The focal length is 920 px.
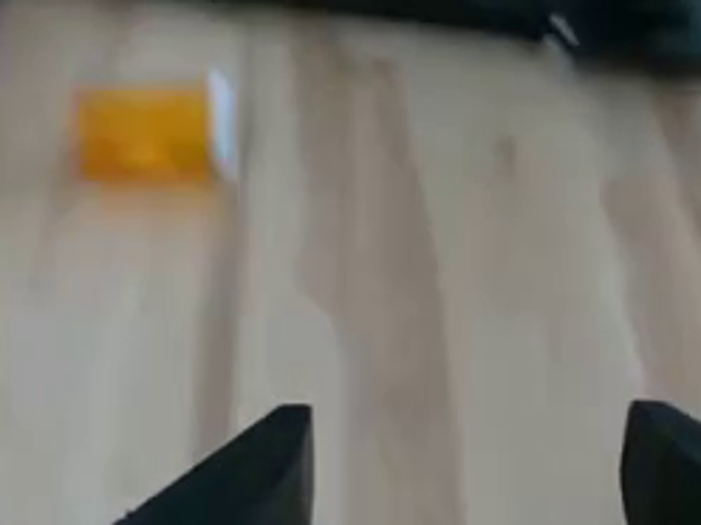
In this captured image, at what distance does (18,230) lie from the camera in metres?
0.40

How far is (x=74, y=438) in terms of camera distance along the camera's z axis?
0.34 meters

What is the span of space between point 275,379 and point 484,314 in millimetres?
101

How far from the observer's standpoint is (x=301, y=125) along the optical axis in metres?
0.47

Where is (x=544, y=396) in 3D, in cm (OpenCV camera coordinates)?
(8.3, 5.8, 38.8)

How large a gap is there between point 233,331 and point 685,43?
32.3 cm

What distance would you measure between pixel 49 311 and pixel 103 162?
76 mm

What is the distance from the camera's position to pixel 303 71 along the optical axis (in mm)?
494

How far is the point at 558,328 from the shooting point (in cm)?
41.3

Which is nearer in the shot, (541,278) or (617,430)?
(617,430)

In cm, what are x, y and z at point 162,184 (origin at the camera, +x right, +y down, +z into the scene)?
(-8.7, -3.6, 42.9)

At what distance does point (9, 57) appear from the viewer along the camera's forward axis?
465 mm

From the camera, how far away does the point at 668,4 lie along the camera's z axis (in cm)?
52.2

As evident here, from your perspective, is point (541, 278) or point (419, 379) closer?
point (419, 379)

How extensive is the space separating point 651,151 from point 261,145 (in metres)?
0.21

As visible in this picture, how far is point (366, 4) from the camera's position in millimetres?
519

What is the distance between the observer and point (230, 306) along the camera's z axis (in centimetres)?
39.1

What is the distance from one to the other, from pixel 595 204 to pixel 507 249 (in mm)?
63

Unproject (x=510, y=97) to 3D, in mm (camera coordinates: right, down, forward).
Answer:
(89, -92, 509)

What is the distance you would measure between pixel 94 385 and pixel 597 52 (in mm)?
336
